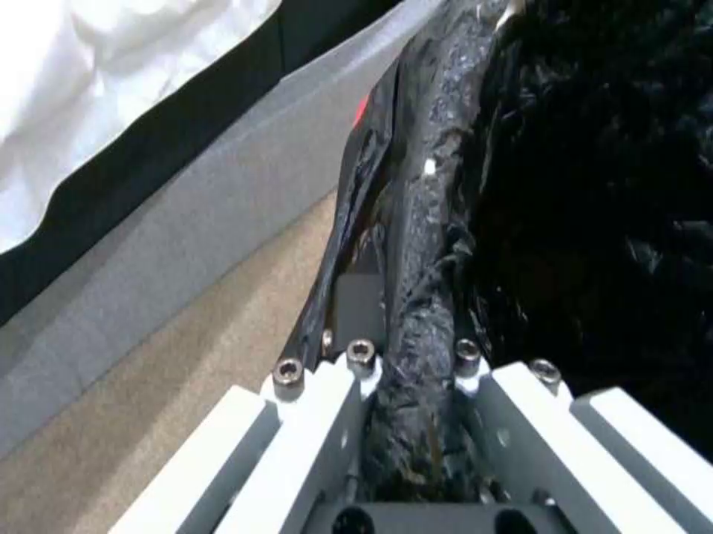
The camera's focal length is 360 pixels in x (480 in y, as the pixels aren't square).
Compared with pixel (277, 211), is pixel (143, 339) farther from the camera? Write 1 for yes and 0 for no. 0
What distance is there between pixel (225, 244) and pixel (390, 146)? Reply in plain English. About 17.5 inches apart.
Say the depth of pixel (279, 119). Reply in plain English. Close to 20.0 inches.
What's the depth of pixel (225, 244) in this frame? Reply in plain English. 21.3 inches.
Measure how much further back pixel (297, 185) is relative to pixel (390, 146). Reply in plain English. Depth difference is 17.8 inches.
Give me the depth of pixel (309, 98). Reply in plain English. Pixel (309, 98) sits about 21.1 inches away.
